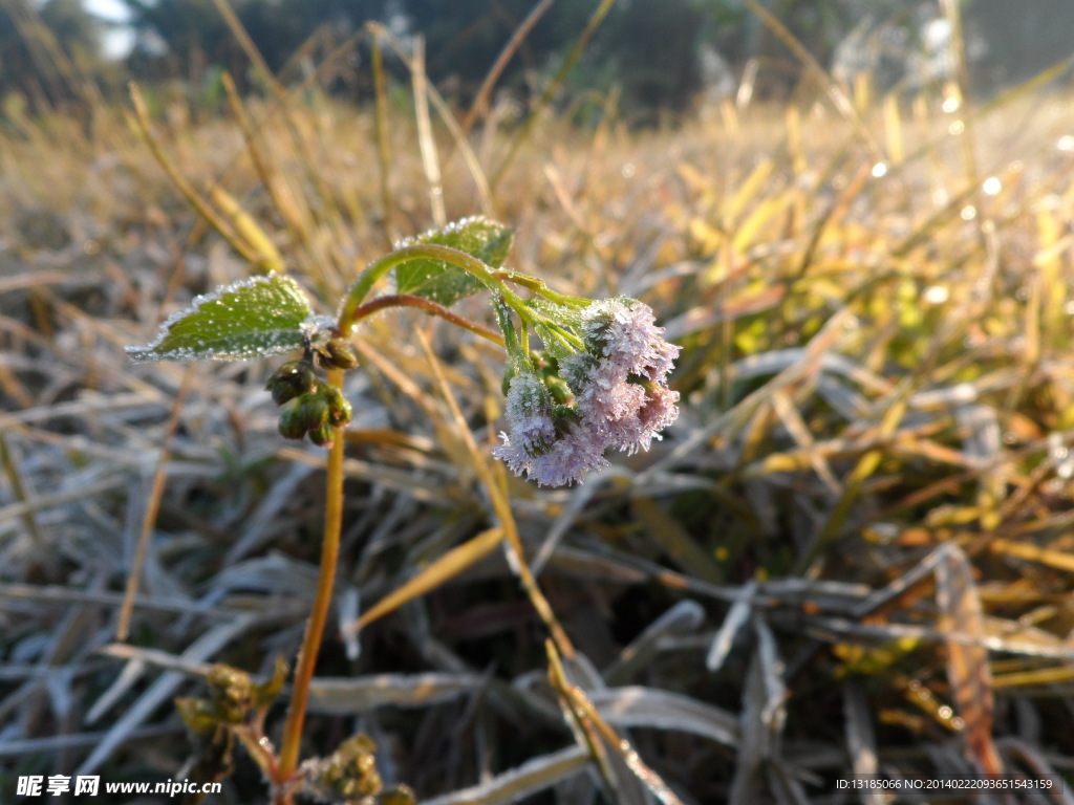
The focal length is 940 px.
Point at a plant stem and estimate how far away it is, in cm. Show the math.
Pixel: (318, 608)
Opposite edges: (285, 801), (341, 369)
Size in the image = √((341 - 285)² + (801 - 369)²) = 436 px
Real size ≈ 5.2 cm
Distance = focal length × real size / size in the image = 940 × 5.2 / 436 = 11.2 cm
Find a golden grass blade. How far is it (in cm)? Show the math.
Pixel: (968, 655)
Opposite edges: (948, 543), (987, 773)
Size in the image = √((987 - 948)² + (773 - 543)²) = 233 px
Real size ≈ 4.0 cm
Distance = focal length × real size / size in the image = 940 × 4.0 / 233 = 16.1 cm
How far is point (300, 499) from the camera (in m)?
0.22
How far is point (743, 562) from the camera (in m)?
0.20
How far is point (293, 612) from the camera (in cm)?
18.8
